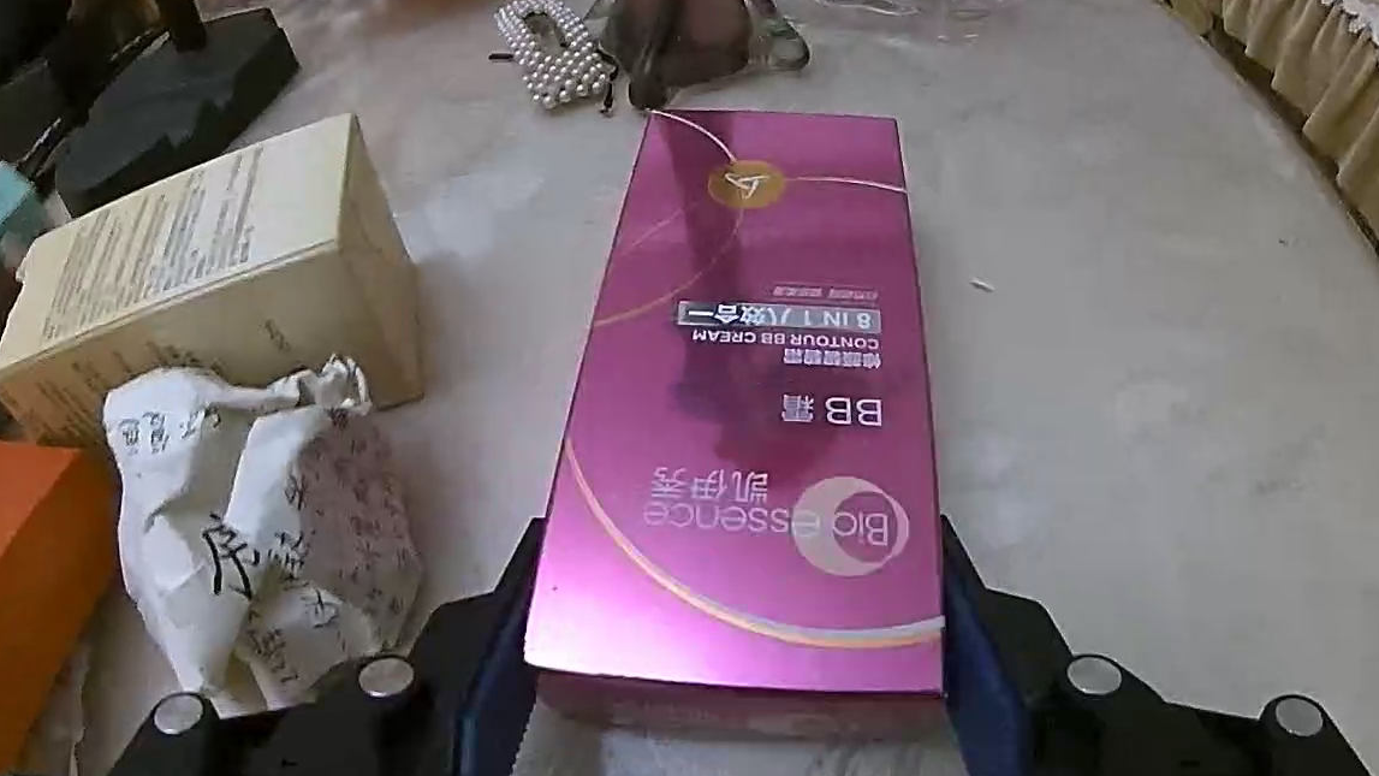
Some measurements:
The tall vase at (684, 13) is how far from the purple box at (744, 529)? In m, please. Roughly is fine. 0.17 m
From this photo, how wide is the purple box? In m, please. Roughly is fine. 0.06 m
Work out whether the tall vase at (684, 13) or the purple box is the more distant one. The tall vase
